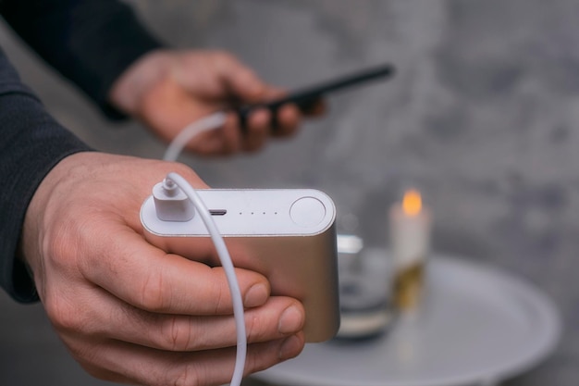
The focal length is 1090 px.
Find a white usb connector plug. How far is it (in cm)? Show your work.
Pixel: (172, 202)
Opposite edges: (156, 184), (188, 220)
Span in the image = sqrt((188 - 156)^2 + (220 - 184)^2) = 48 px
True span ≈ 1.8 cm
Depth = focal length * true span / span in the image = 1090 * 1.8 / 48 = 40.9 cm
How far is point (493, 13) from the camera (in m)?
0.830
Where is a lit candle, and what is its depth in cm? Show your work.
Pixel: (409, 248)
Opposite edges: (406, 309), (412, 190)
Span in the image = sqrt((412 - 406)^2 + (309 - 190)^2) = 119 px
True span ≈ 8.3 cm
Depth = focal length * true span / span in the image = 1090 * 8.3 / 119 = 76.0 cm
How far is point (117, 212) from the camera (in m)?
0.435
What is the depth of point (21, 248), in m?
0.464
